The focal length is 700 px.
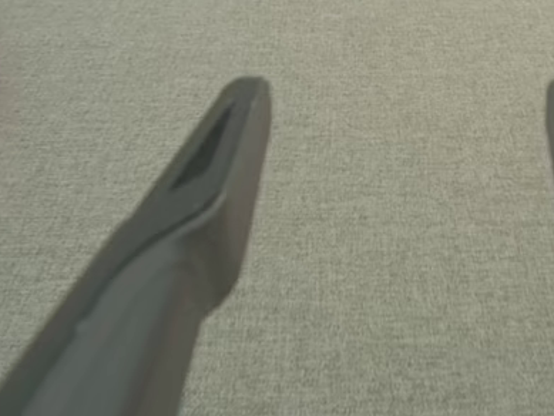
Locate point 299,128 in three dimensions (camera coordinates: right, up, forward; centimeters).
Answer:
(1.0, 3.4, 30.3)

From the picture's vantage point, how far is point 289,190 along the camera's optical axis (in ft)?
0.915

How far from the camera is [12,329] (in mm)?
250

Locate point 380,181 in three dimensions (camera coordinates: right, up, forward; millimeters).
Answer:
(41, 10, 277)

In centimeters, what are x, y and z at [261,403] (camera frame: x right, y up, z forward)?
(-0.3, -5.7, 22.4)

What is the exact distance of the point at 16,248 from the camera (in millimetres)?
273

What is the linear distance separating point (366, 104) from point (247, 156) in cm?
22.5

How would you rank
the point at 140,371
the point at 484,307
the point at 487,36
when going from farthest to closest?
the point at 487,36
the point at 484,307
the point at 140,371

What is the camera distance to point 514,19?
360 mm

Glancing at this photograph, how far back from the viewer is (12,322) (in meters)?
0.252

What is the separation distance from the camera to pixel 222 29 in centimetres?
37.0

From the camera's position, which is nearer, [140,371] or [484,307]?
[140,371]

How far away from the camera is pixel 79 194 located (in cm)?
28.9

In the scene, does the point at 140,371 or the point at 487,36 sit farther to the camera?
the point at 487,36

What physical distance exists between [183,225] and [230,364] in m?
0.159

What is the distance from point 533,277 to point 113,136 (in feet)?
0.597

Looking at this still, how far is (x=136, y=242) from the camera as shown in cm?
7.9

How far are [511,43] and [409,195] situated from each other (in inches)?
4.91

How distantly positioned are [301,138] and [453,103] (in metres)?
0.072

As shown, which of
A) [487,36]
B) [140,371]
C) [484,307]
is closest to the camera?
[140,371]

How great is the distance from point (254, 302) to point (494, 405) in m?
0.083

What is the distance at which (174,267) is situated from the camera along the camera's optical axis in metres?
0.078
